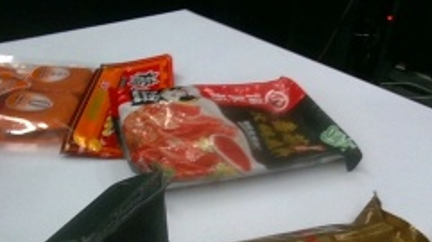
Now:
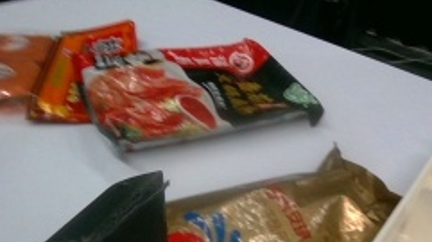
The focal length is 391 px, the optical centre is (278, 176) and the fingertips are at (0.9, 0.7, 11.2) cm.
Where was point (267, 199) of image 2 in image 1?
out of view
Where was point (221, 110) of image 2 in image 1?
[256, 151]
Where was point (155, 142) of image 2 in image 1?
[186, 183]
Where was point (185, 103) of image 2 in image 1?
[219, 142]
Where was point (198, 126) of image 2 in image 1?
[231, 168]
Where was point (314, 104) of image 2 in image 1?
[352, 149]
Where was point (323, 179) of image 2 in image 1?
[363, 233]
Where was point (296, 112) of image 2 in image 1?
[333, 155]
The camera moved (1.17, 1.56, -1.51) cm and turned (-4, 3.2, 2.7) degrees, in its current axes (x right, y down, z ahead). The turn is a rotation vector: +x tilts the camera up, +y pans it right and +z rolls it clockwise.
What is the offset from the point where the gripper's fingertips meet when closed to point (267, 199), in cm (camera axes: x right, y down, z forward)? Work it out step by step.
Match in image 1: out of view, so can't triangulate
Depth ≈ 26.1 cm
Right of the camera = (x - centre x) × depth / focal length = (267 - 278) × 26.1 / 391 = -0.7 cm
Down from the camera = (y - centre y) × depth / focal length = (199 - 176) × 26.1 / 391 = 1.5 cm
Offset = (right, down, depth) - fingertips = (-0.7, 1.5, 26.1) - (0.9, 0.7, 11.2) = (-1.6, 0.8, 14.9) cm
Between the fingers? no
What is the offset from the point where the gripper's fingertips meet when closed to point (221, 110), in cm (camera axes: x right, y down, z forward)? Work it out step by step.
Match in image 1: (256, 151)
Lens distortion: small
Without the rotation = (256, 151) rotated by (4, -3.2, -2.7) degrees = (232, 125)
Shift in y = 125 - 110 = 15 px
Pixels from centre = 125 - 176 = -51 px
Depth = (focal length × move down - pixels from centre × move ahead) / shift = (391 × 1.56 - (-51) × (-1.51)) / 15 = (609.96 - 77.01) / 15 = 532.95 / 15 = 35.5 cm
Right of the camera = (x - centre x) × depth / focal length = (221 - 278) × 35.5 / 391 = -5.2 cm
Down from the camera = (y - centre y) × depth / focal length = (110 - 176) × 35.5 / 391 = -6.0 cm
Offset = (right, down, depth) - fingertips = (-5.2, -6.0, 35.5) - (0.9, 0.7, 11.2) = (-6.1, -6.7, 24.3) cm
Between the fingers? no
